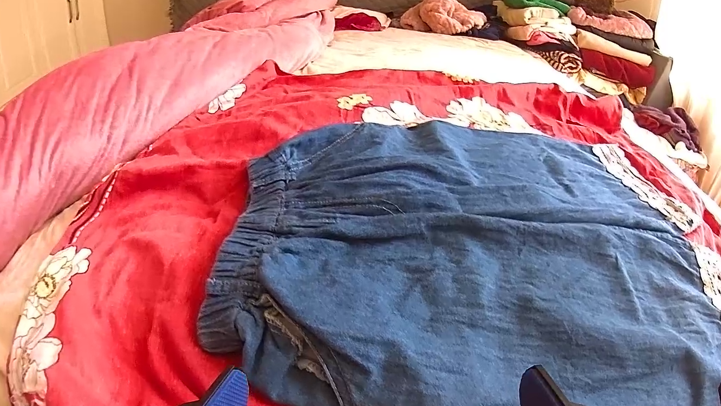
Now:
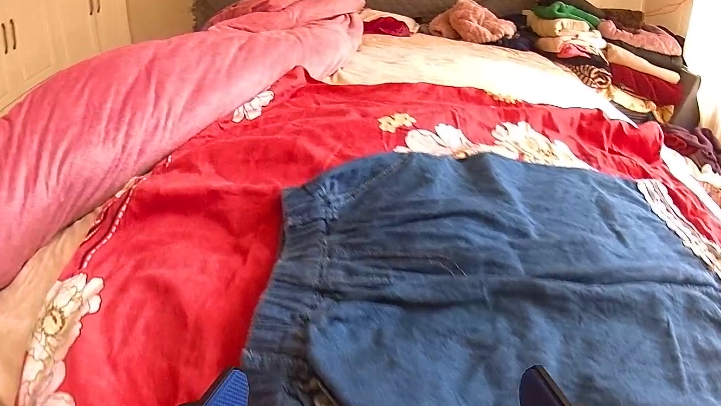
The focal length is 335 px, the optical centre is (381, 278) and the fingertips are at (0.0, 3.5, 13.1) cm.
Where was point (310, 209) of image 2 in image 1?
[272, 174]
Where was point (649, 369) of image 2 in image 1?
[596, 298]
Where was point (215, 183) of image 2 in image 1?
[191, 160]
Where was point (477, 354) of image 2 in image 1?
[414, 277]
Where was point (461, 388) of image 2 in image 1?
[397, 303]
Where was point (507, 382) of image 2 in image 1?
[443, 301]
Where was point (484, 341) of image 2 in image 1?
[421, 267]
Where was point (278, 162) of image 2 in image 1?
[247, 140]
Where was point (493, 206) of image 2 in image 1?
[435, 160]
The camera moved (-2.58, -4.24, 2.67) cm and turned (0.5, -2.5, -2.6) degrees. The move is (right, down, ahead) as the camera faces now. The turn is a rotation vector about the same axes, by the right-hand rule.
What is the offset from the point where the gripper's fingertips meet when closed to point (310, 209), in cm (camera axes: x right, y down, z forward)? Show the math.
Same point in image 1: (272, 174)
Lens distortion: too large to triangulate
Estimated depth ≈ 26.3 cm
Right of the camera ≈ -5.8 cm
Down from the camera ≈ -5.6 cm
From the fingertips = (right, down, depth) - fingertips = (-5.8, -5.6, 26.3) - (0.0, 3.5, 13.1) = (-5.8, -9.1, 13.2) cm
Would closing now pinch that exact spot? no
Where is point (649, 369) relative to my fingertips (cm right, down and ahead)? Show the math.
Same point in image 1: (596, 298)
Lens distortion: too large to triangulate
Estimated depth ≈ 17.7 cm
Right of the camera ≈ 19.3 cm
Down from the camera ≈ 6.6 cm
From the fingertips = (right, down, depth) - fingertips = (19.3, 6.6, 17.7) - (0.0, 3.5, 13.1) = (19.3, 3.1, 4.6) cm
Would closing now pinch that exact spot? no
